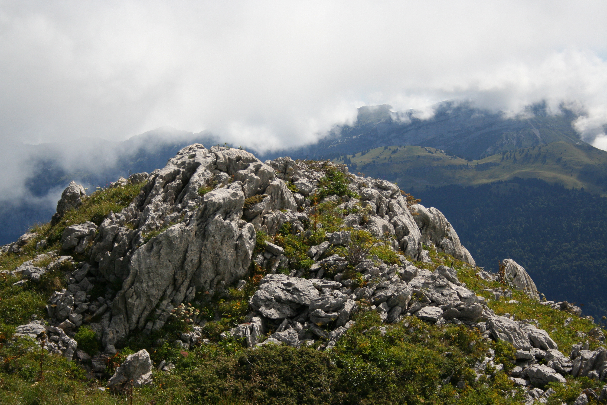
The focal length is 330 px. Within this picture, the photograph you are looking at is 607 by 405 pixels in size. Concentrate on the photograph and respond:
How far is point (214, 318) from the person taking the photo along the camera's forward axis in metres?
16.0

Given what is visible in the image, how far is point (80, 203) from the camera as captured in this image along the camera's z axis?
22.2m

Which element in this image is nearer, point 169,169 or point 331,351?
point 331,351

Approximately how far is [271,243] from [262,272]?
219 centimetres

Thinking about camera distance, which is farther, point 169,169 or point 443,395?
point 169,169

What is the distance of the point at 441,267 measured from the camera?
21.0m

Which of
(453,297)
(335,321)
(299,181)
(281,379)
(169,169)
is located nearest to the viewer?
(281,379)

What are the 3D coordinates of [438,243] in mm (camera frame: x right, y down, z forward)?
(15081, 4529, 36625)

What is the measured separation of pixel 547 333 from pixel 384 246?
10.0 metres

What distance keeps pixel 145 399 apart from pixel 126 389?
43.2 inches

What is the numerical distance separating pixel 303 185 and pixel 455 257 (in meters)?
19.3

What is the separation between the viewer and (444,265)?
884 inches

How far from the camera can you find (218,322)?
1538 cm

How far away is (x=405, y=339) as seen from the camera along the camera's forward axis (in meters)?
14.6

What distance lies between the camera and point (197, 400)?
1141 centimetres

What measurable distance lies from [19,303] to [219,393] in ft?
35.4

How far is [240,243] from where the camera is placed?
1828 cm

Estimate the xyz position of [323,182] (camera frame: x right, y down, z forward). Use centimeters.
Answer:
(192, -192, 3183)

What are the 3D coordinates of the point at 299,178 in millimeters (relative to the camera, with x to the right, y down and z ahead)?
(-429, -2263, 31359)

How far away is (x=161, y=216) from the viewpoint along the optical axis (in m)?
19.1

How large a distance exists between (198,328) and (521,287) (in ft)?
110

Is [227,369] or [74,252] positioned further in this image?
[74,252]

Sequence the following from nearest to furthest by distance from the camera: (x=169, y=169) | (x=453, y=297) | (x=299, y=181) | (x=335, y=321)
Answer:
(x=335, y=321) < (x=453, y=297) < (x=169, y=169) < (x=299, y=181)
